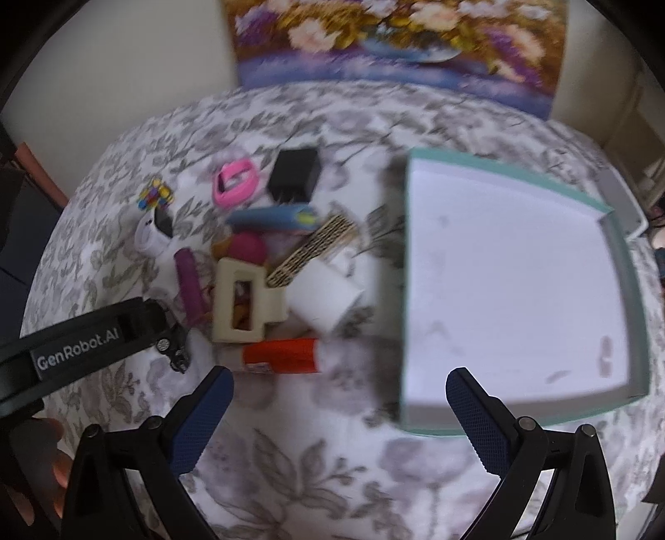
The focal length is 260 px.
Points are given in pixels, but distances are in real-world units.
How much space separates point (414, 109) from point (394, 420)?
37.5cm

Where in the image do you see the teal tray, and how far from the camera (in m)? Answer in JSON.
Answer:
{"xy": [500, 291], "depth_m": 0.174}

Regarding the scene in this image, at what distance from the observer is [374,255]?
0.667ft

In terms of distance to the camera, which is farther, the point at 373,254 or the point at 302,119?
the point at 302,119

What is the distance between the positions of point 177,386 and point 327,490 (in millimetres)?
145

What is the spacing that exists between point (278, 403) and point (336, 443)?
49 millimetres

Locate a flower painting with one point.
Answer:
[396, 36]

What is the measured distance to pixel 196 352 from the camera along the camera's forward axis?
182 mm

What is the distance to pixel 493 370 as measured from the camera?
5.86 inches

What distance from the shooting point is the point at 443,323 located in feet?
0.557

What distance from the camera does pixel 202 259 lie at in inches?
8.75

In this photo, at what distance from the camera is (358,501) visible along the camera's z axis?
0.120 m

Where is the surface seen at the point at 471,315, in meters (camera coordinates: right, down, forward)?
(0.104, 0.032, 0.169)

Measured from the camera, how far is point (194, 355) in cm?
18.1

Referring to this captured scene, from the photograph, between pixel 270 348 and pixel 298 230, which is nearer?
pixel 270 348

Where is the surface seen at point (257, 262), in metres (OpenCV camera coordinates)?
(-0.055, -0.006, 0.185)

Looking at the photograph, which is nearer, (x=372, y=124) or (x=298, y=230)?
(x=298, y=230)

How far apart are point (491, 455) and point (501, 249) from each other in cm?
18.4

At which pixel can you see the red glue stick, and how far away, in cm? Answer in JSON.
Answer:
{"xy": [283, 354], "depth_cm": 15.2}

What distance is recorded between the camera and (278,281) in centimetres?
18.6
